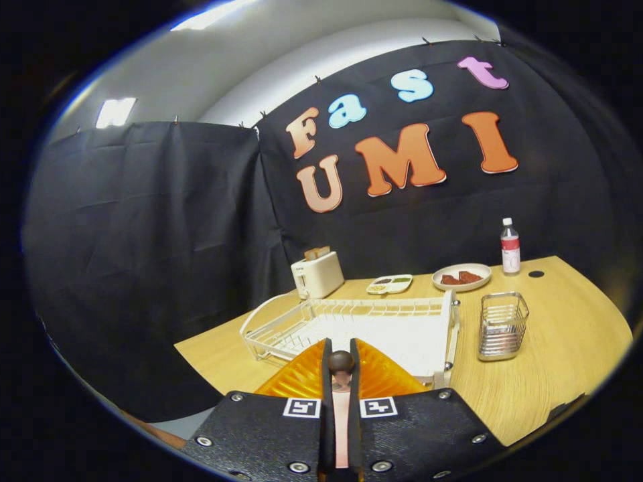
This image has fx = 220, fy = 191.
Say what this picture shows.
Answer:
A gripper points towards a table with kitchen items on it, in front of a dark curtain with colourful letters.
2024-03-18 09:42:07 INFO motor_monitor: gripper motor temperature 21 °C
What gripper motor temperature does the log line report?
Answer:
The log line reports a gripper motor temperature of 21 °C.
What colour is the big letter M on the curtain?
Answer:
The big letter M is orange.
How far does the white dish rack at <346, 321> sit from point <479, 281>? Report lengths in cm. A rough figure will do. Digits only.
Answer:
39
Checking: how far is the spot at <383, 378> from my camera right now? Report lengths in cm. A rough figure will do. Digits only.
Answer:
8
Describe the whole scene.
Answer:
A fisheye view looks over a gripper at a light wooden table holding a dish rack, a toaster, dishes of food, a bottle and a metal wire basket. Behind the table hang dark curtains decorated with large letters, and there are lights on the ceiling above.
